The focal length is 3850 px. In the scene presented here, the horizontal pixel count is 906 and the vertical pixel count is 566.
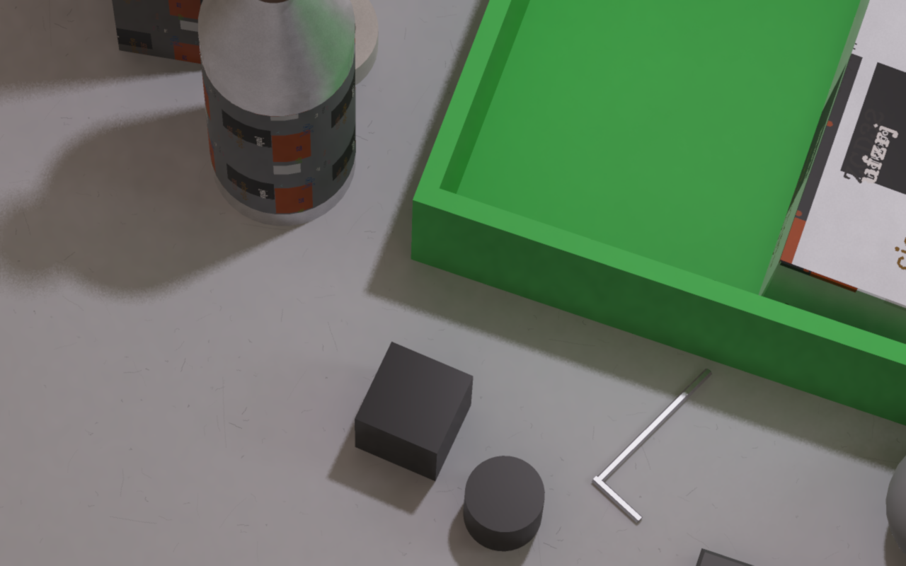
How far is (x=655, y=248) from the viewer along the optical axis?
5.991 feet

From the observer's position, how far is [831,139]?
1762mm

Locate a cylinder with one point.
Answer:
[503,503]

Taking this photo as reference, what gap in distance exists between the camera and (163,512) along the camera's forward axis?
1.778 metres

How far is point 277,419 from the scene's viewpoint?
5.888 ft

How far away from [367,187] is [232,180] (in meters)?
0.074

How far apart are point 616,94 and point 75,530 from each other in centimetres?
33.5

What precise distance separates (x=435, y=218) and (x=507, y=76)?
0.391 ft

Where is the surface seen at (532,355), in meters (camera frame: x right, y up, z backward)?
(0.037, -0.034, -1.809)

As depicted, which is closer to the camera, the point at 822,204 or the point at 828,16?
the point at 822,204

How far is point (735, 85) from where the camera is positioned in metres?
1.857

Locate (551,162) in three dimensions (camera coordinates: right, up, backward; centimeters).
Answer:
(4.7, 5.8, -184.1)

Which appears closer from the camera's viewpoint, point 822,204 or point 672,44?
point 822,204

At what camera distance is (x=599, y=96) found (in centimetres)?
185.3

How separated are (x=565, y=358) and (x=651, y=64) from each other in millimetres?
156

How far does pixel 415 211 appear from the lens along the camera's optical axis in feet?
5.798

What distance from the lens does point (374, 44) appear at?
6.047ft
